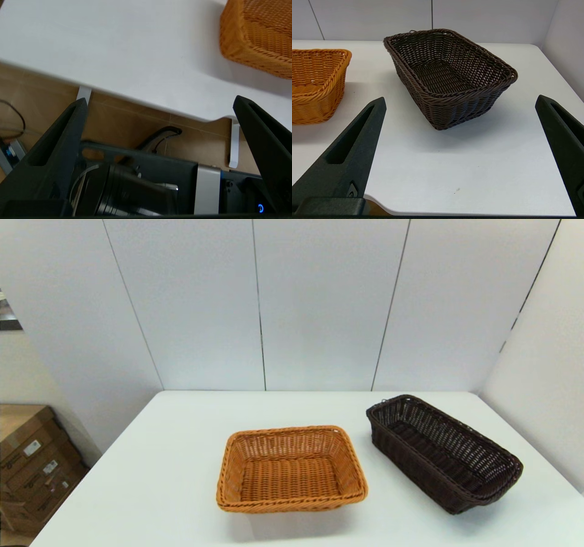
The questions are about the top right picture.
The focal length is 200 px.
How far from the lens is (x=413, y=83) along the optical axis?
359 mm

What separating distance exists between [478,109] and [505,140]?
0.079 meters

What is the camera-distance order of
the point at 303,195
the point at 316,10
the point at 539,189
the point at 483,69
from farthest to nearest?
the point at 316,10 → the point at 483,69 → the point at 539,189 → the point at 303,195

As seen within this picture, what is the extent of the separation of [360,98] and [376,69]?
0.144 m

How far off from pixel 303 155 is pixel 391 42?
33.6cm

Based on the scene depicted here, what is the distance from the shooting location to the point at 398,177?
0.318m

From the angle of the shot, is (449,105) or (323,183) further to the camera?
(449,105)

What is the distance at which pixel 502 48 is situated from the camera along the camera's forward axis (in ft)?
2.391

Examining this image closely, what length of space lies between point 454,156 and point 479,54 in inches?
9.99

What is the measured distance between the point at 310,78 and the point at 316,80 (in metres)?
0.017

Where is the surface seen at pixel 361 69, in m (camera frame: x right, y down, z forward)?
(-0.230, -0.120, 0.582)

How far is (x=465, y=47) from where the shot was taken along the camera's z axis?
51.0 cm

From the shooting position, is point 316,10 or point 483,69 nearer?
point 483,69

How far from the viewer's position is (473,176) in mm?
326

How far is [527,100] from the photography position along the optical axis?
492 millimetres

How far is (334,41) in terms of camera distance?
2.411 ft

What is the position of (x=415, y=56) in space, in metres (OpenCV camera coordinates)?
(-0.063, -0.150, 0.557)

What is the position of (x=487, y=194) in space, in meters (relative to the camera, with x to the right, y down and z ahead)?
(0.078, 0.133, 0.303)

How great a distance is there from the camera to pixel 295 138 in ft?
1.208

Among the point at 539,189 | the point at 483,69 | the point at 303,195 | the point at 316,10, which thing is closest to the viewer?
the point at 303,195

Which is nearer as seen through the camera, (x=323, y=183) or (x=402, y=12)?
(x=323, y=183)

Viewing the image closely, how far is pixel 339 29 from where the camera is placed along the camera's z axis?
711 mm

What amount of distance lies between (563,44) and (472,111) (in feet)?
1.506
